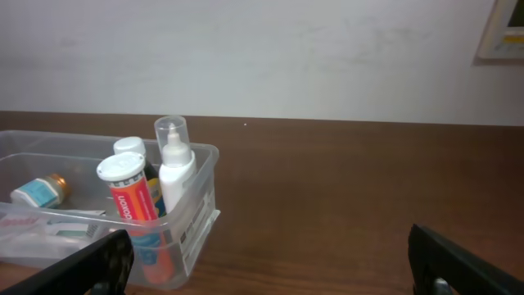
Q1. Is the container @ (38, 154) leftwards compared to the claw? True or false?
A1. True.

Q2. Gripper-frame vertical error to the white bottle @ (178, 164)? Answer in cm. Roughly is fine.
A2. 6 down

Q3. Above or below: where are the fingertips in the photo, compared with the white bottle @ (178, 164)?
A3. Below.

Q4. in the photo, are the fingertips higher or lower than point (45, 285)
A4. Higher.

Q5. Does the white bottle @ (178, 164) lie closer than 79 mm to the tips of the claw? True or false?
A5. False.

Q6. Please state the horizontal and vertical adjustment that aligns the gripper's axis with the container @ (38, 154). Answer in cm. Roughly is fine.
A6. 30 left, then 9 down

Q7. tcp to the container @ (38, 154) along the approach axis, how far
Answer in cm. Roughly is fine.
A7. 25

